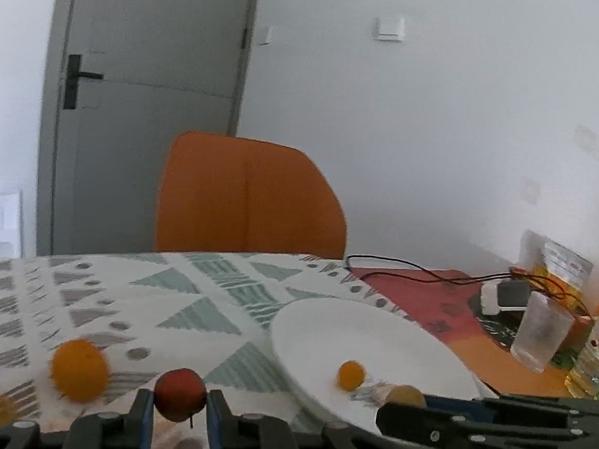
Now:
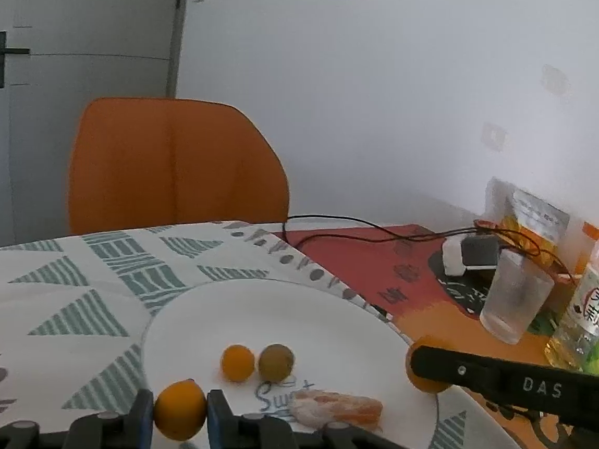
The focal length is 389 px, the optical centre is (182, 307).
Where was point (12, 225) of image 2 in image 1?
[71, 241]
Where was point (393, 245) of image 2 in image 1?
[439, 286]
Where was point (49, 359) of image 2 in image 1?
[181, 346]
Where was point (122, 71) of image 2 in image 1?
[188, 105]
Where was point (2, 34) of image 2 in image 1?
[78, 57]
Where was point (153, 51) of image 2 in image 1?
[217, 88]
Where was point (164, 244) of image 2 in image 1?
[253, 267]
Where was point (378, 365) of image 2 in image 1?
[434, 371]
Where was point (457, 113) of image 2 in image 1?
[499, 168]
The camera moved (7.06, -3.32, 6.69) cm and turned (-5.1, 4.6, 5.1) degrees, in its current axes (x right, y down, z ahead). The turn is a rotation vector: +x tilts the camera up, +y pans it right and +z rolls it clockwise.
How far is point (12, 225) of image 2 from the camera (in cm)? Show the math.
In image 1: (71, 241)
Lens distortion: too large to triangulate
Estimated depth ≈ 152.9 cm
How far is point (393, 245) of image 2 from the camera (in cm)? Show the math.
In image 1: (439, 286)
Lens distortion: too large to triangulate
Estimated depth ≈ 58.7 cm
